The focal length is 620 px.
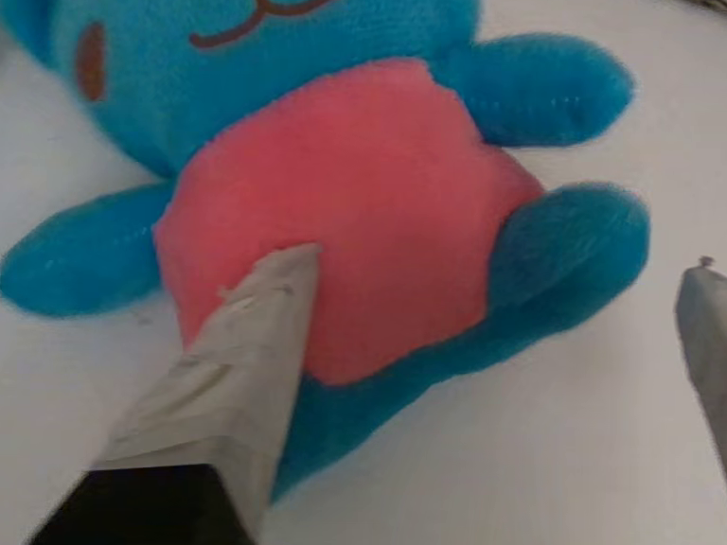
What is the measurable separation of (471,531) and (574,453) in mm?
41

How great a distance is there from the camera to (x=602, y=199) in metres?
0.14

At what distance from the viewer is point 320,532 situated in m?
0.16

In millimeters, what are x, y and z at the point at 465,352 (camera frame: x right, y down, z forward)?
(26, 20, 153)

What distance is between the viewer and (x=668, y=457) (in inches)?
7.19

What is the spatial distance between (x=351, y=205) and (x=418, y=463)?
7.4 centimetres

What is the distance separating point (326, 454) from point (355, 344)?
3.2cm

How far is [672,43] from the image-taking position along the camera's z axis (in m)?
0.28

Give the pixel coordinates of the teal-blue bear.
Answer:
(328, 168)

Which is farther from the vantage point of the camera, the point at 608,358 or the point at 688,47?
the point at 688,47

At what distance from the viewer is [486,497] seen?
0.17 meters

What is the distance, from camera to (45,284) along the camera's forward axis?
0.549 ft

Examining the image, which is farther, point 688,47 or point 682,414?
point 688,47

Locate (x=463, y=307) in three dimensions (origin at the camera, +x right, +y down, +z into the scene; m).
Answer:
(0.025, 0.009, 0.152)

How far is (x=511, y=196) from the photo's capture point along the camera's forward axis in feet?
0.52

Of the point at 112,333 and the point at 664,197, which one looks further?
the point at 664,197

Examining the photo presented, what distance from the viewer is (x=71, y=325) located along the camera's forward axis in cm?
17.3

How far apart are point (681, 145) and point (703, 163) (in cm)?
1.2
